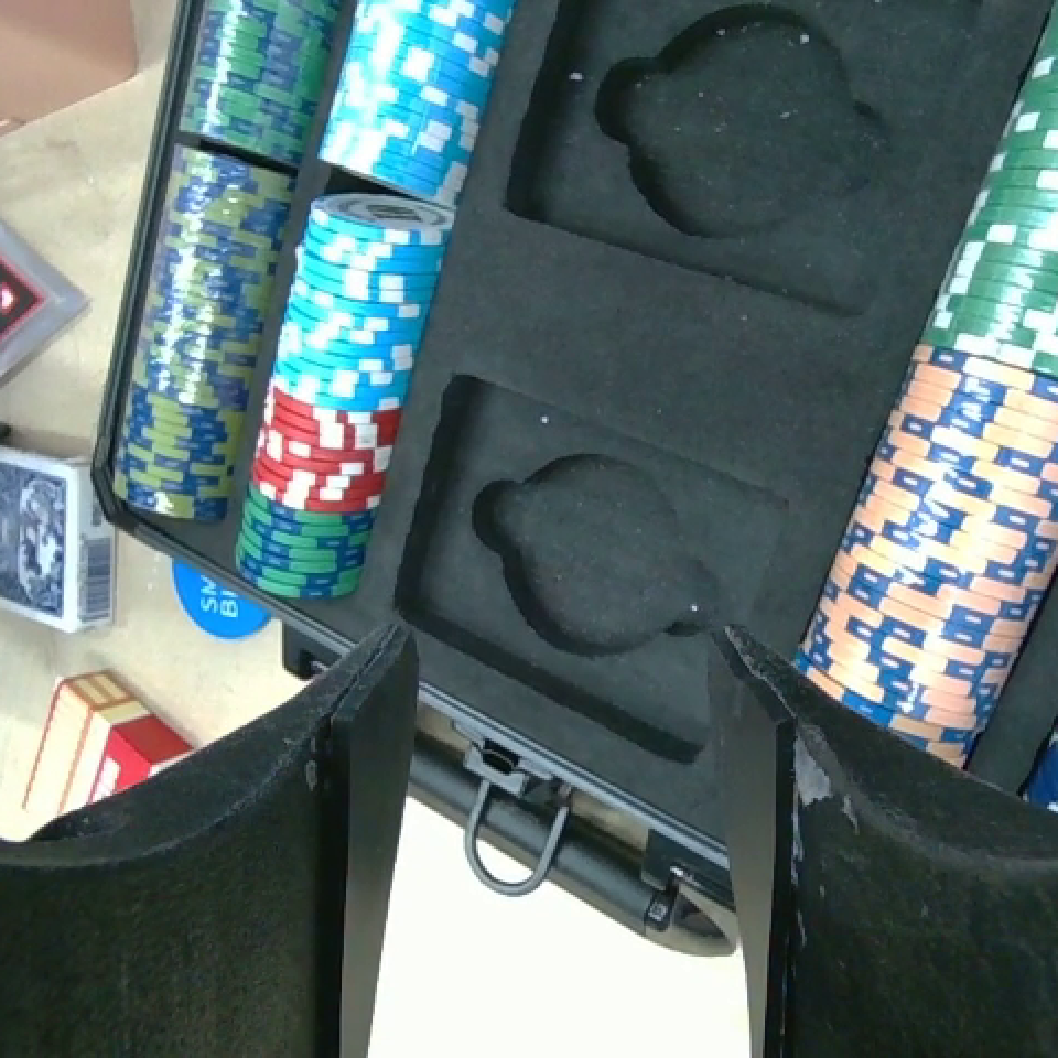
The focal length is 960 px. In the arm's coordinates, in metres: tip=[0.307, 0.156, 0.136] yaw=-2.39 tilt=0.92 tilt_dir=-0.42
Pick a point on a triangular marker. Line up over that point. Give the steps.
Triangular marker: at (25, 298)
Spot straight below the gripper: (725, 588)
Gap right in the image: about -0.294 m
Gap up in the image: about 0.095 m
Image right, in the arm's axes = (cos(yaw), sin(yaw)) = (cos(-2.39), sin(-2.39)) = (-0.731, -0.683)
Image up, in the arm's axes = (-sin(yaw), cos(yaw)) = (0.683, -0.731)
Move = gap right * image right + gap up * image up = -0.294 * (-0.731, -0.683) + 0.095 * (0.683, -0.731) = (0.280, 0.131) m
New position = tip + move = (0.307, 0.156) + (0.280, 0.131) = (0.587, 0.287) m
Length of the move = sqrt(0.280^2 + 0.131^2) = 0.309 m
Lined up already (within 0.02 m)? 0.309 >= 0.02, so no
